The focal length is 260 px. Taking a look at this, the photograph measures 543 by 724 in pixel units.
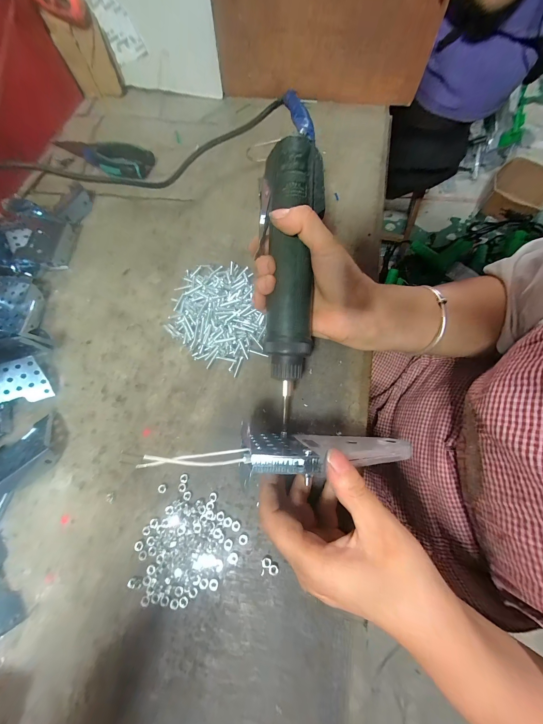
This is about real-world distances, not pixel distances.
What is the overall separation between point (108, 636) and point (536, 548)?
1.036 ft

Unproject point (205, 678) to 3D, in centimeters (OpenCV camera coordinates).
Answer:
(-4.7, 22.6, 18.5)

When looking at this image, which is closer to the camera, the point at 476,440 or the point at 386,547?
the point at 386,547

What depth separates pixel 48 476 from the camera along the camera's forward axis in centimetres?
23.7

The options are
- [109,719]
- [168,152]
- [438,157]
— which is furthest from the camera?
[438,157]

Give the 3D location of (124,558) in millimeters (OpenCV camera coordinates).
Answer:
(-123, 165, 216)

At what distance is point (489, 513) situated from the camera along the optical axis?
211 mm

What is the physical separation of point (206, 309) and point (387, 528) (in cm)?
23.5

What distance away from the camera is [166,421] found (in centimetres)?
24.9

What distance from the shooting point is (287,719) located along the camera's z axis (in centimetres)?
17.8

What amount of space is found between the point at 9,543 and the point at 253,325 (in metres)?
0.288

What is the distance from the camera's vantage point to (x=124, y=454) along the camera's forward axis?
0.788 feet

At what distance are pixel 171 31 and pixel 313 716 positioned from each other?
2.476 feet

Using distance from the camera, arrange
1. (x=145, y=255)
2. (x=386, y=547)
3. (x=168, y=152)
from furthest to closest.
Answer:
(x=168, y=152), (x=145, y=255), (x=386, y=547)

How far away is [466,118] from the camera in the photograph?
0.763m

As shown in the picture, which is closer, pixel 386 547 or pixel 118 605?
pixel 386 547

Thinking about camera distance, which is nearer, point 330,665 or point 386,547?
point 386,547

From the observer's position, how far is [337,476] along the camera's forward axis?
160 millimetres

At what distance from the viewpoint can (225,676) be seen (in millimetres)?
185

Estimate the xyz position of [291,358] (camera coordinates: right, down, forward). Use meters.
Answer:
(0.017, -0.003, 0.214)

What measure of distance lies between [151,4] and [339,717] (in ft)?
2.548

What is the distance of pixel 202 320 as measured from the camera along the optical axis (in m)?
0.268

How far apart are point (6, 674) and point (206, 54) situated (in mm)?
705
